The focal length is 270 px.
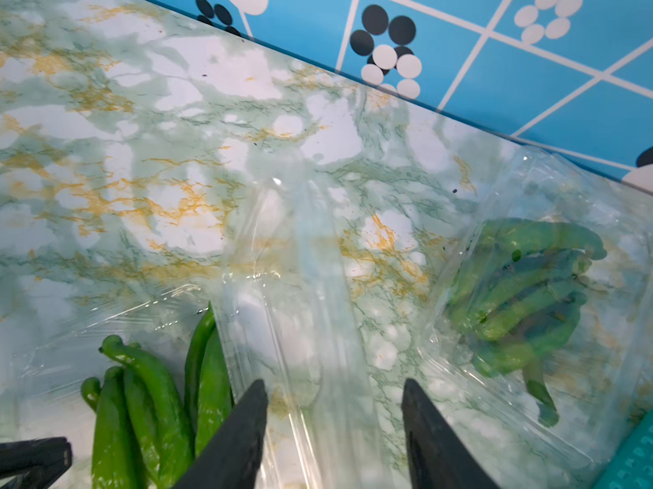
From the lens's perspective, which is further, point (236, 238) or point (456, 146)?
point (456, 146)

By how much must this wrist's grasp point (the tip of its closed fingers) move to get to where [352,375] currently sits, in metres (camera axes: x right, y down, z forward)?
(0.022, 0.052, 0.132)

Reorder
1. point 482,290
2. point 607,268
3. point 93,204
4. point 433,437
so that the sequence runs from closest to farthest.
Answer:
point 433,437 → point 482,290 → point 93,204 → point 607,268

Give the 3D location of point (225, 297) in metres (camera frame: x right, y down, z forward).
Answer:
(-0.086, 0.042, 0.234)

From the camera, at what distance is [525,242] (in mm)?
222

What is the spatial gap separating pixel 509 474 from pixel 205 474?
0.863 ft

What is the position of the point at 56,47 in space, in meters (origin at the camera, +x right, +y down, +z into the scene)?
(-0.271, -0.185, 0.270)

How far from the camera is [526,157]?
28.3 centimetres

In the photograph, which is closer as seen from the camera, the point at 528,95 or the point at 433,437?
the point at 433,437

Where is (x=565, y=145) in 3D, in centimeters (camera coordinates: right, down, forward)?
(24.7, -9.6, 28.4)

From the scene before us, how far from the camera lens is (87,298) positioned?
8.91 inches

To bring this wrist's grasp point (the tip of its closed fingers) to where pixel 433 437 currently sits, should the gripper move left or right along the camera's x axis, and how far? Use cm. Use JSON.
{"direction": "right", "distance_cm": 2.7}

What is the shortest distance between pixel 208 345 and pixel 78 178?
188mm

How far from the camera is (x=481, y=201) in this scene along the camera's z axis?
0.879ft

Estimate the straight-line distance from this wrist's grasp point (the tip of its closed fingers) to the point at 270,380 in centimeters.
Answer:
14.5

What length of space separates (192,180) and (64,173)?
0.376 ft

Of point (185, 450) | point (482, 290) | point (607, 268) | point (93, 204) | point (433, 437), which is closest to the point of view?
point (433, 437)

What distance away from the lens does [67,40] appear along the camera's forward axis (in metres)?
0.272

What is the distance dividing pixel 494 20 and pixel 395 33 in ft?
0.262

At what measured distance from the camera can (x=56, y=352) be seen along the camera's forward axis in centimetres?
21.7

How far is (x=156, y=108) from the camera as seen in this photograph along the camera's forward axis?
0.265 m

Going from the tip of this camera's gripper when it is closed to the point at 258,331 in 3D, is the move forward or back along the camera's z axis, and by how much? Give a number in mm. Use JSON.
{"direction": "forward", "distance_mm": 134}

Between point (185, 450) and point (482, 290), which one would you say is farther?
point (482, 290)

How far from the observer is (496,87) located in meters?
0.259

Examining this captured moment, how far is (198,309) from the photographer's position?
0.230m

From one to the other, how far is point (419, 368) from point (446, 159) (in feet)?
0.615

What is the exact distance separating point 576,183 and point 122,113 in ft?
1.502
